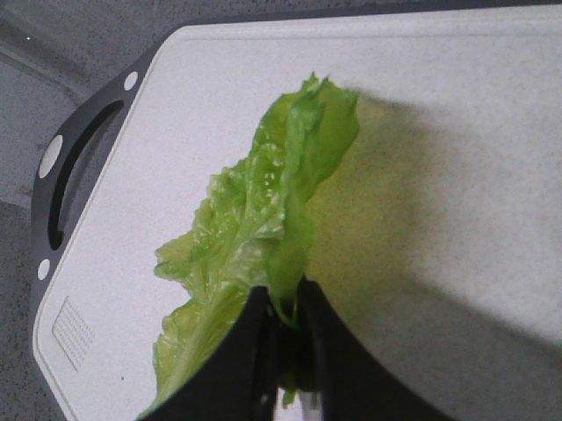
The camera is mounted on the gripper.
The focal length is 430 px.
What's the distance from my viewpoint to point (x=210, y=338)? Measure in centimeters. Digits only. 13.7
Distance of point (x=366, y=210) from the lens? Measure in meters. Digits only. 0.154
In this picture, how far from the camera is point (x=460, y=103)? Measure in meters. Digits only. 0.146
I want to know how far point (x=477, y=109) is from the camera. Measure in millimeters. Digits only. 141
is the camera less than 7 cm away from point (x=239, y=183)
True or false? false
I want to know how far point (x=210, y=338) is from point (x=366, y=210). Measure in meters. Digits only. 0.069
